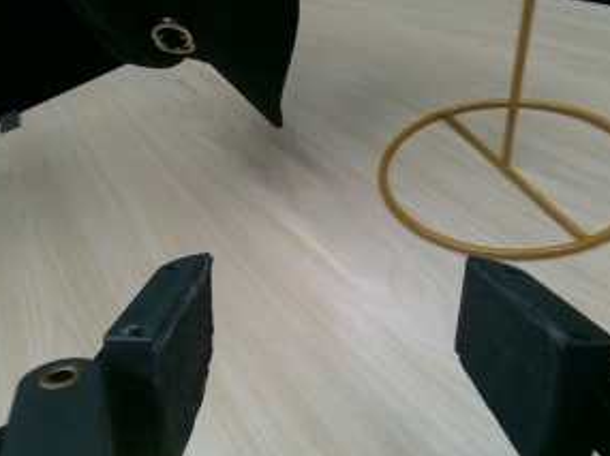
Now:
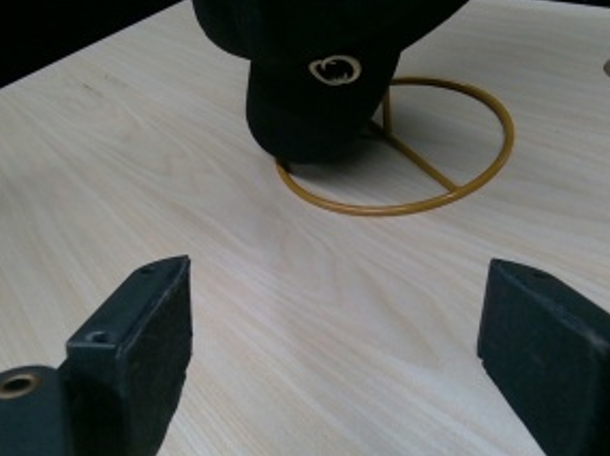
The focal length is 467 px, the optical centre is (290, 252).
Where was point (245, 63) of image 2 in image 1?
[346, 70]
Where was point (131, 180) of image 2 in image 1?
[228, 188]
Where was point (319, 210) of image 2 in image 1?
[430, 244]
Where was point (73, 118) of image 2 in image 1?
[168, 115]
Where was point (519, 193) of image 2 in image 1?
out of view
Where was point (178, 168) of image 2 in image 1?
[277, 179]
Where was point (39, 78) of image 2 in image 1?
[134, 69]
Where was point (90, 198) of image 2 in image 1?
[187, 202]
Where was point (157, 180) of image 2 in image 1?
[255, 191]
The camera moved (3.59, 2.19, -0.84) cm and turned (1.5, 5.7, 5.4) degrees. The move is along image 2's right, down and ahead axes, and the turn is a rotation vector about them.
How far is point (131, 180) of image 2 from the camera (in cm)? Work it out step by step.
Same point in image 1: (228, 188)
Lens distortion: small
Corrected for the turn = (228, 188) rotated by (-1.5, -5.7, -5.4) degrees = (175, 208)
Parallax in x = 175 − 131 = 44 px
Pixels from centre = 175 − 290 = -115 px
Depth = (focal length × move right − pixels from centre × move ahead) / parallax = (467 × 3.59 − (-115) × (-0.84)) / 44 = (1676.53 − 96.6) / 44 = 1579.93 / 44 = 35.9 cm
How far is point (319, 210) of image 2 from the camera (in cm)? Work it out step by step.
Same point in image 1: (430, 244)
Lens distortion: small
Corrected for the turn = (430, 244) rotated by (-1.5, -5.7, -5.4) degrees = (380, 246)
Parallax in x = 380 − 319 = 61 px
Pixels from centre = 380 − 290 = 90 px
Depth = (focal length × move right − pixels from centre × move ahead) / parallax = (467 × 3.59 − 90 × (-0.84)) / 61 = (1676.53 − (-75.6)) / 61 = 1752.13 / 61 = 28.7 cm
